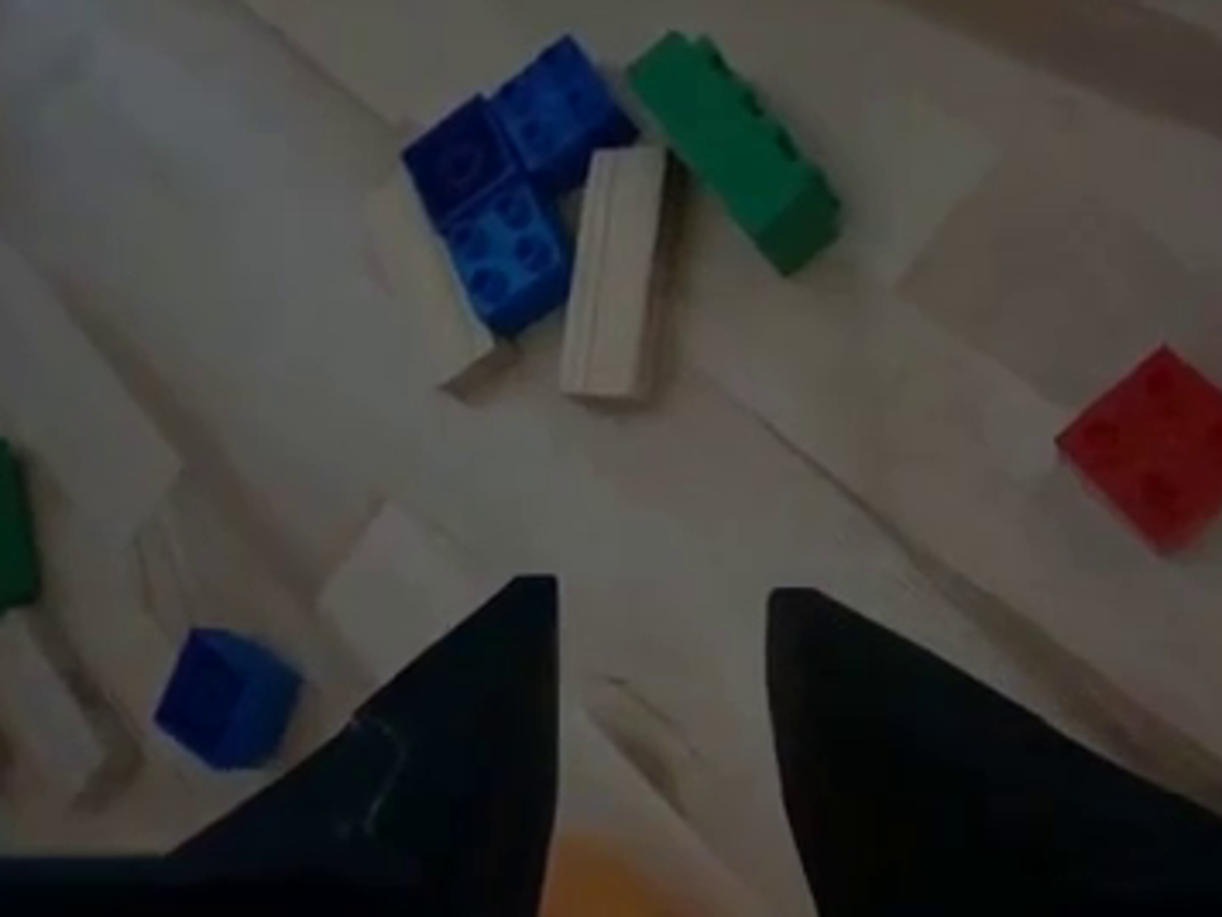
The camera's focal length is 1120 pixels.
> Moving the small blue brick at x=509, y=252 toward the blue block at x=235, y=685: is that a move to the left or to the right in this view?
left
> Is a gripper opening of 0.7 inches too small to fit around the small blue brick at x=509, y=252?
yes
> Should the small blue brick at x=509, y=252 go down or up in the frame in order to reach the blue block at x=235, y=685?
down
